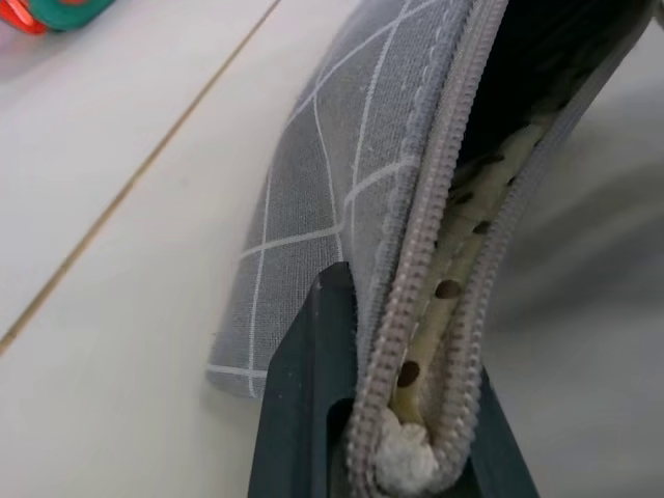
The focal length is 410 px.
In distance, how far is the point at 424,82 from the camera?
0.073 metres

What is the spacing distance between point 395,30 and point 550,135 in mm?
42

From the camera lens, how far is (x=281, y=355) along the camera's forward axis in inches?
2.62

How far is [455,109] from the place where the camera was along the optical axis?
68 millimetres

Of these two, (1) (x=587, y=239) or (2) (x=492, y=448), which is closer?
(2) (x=492, y=448)

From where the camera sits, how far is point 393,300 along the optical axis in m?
0.062

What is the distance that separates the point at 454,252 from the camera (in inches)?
2.66

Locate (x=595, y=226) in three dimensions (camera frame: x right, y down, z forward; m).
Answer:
(0.096, -0.009, 0.148)

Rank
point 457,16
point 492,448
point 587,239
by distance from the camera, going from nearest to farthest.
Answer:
point 492,448
point 457,16
point 587,239

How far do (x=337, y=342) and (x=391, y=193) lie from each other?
26mm

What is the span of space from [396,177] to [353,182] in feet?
0.049

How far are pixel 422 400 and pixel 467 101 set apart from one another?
0.163 ft

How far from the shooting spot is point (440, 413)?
2.33 inches

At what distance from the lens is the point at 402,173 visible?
68 millimetres

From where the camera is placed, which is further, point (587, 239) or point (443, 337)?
point (587, 239)

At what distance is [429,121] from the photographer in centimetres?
7.0

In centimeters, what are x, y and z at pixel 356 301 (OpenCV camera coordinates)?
(0.4, 0.9, 7.0)

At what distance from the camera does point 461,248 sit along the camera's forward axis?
0.068 metres

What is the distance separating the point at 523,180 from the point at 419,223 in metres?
0.029

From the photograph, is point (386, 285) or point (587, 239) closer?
point (386, 285)

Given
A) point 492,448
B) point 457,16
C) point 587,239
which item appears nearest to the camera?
point 492,448

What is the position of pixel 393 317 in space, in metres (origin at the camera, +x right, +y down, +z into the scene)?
(0.009, 0.010, 0.061)
